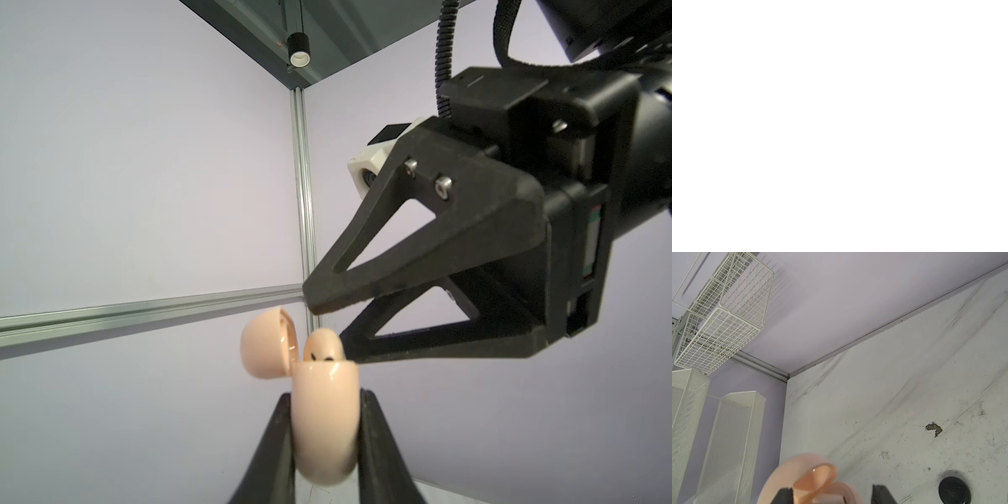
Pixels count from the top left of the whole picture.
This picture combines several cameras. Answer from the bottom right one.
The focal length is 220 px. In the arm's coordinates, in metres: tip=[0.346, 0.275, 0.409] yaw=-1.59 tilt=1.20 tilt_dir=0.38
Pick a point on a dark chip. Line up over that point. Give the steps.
Dark chip: at (934, 428)
Where the gripper would land: (844, 498)
Gap right in the image ≈ -0.081 m, after correcting for the viewing angle (in raw pixels, the point is right of the landing spot)
Gap up in the image ≈ 0.135 m
Image right, in the arm's axes = (cos(yaw), sin(yaw)) = (cos(-1.59), sin(-1.59)) = (-0.019, -1.000)
Image up, in the arm's axes = (-sin(yaw), cos(yaw)) = (1.000, -0.019)
Move = gap right × image right + gap up × image up = -0.081 × (-0.019, -1.000) + 0.135 × (1.000, -0.019) = (0.137, 0.078) m
Goal = tip + move = (0.346, 0.275) + (0.137, 0.078) = (0.483, 0.353) m
Length of the move = √(0.137² + 0.078²) = 0.158 m
Already lined up (within 0.02 m)? 0.158 ≥ 0.02, so no
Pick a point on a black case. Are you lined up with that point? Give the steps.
Black case: at (954, 493)
Where the gripper would land: (844, 498)
Gap right in the image ≈ -0.068 m, after correcting for the viewing angle (in raw pixels, the point is right of the landing spot)
Gap up in the image ≈ 0.025 m
Image right, in the arm's axes = (cos(yaw), sin(yaw)) = (cos(-1.59), sin(-1.59)) = (-0.019, -1.000)
Image up, in the arm's axes = (-sin(yaw), cos(yaw)) = (1.000, -0.019)
Move = gap right × image right + gap up × image up = -0.068 × (-0.019, -1.000) + 0.025 × (1.000, -0.019) = (0.026, 0.068) m
Goal = tip + move = (0.346, 0.275) + (0.026, 0.068) = (0.372, 0.343) m
Length of the move = √(0.026² + 0.068²) = 0.073 m
Lined up (within 0.02 m)? 0.073 ≥ 0.02, so no
